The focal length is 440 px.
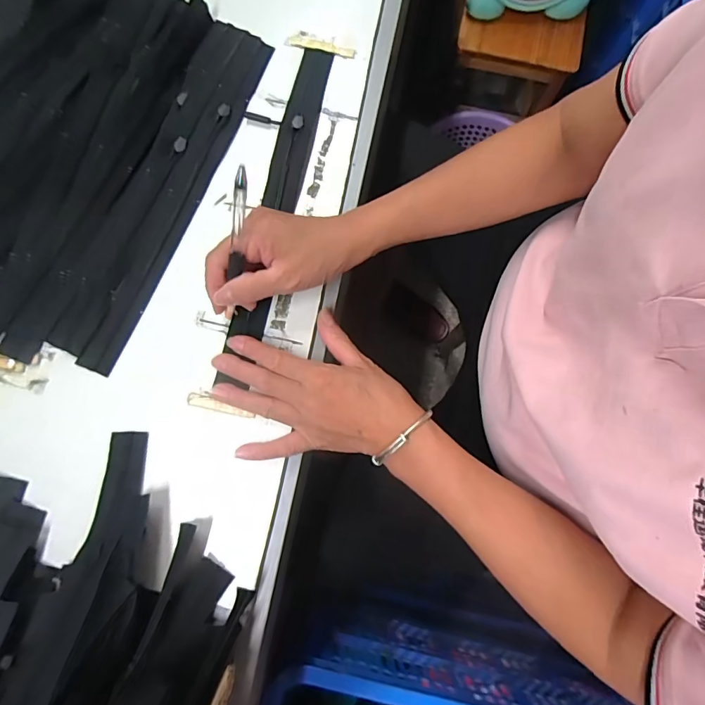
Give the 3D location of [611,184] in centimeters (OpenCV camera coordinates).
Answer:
(15.2, -9.9, 26.1)

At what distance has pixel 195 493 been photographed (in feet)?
1.234

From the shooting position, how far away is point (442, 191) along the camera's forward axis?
1.176ft

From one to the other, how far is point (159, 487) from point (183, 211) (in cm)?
24.8

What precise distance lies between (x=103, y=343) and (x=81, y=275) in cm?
6.3

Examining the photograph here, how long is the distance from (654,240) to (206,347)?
0.331 metres

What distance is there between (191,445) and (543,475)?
11.61 inches

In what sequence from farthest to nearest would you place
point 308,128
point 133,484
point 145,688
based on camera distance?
point 308,128 → point 133,484 → point 145,688

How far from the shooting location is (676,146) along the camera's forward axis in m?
0.215

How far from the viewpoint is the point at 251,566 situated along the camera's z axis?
363 millimetres

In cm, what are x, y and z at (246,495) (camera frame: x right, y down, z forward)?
(-9.0, 12.2, 37.8)

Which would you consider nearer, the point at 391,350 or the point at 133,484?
the point at 133,484

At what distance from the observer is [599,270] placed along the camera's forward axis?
0.273 m

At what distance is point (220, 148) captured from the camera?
0.418 m

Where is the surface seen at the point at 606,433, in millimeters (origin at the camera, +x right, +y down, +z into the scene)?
(138, 44, 241)

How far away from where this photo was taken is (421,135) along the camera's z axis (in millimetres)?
574

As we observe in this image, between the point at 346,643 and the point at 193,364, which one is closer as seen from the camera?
the point at 193,364

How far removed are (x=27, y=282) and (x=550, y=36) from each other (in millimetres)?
924

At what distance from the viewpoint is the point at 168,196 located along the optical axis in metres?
0.409

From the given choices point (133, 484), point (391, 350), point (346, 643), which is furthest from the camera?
point (391, 350)

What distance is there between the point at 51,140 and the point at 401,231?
0.307 meters

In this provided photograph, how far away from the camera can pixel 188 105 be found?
0.417 metres

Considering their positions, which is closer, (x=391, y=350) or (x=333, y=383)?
(x=333, y=383)
